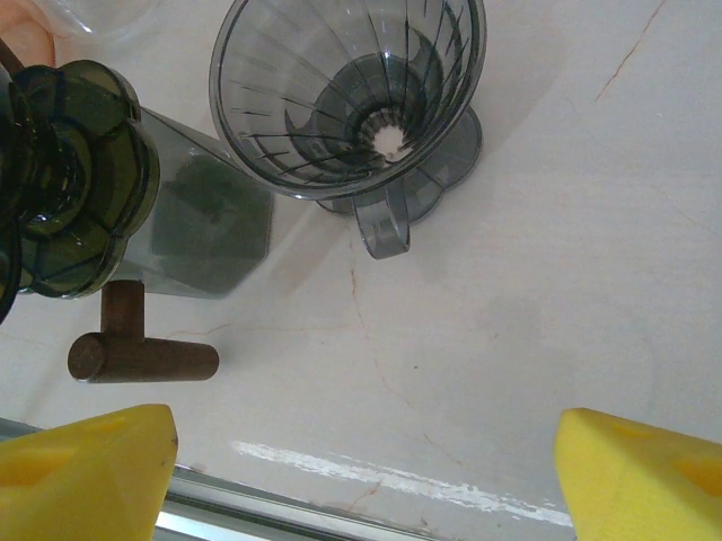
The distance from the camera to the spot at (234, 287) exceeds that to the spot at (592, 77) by 4.7 cm.
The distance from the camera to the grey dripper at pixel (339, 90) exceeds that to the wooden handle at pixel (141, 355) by 3.0 cm.
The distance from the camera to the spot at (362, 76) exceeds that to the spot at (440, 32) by 4.3 cm.
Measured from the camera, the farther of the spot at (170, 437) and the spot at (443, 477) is the spot at (443, 477).
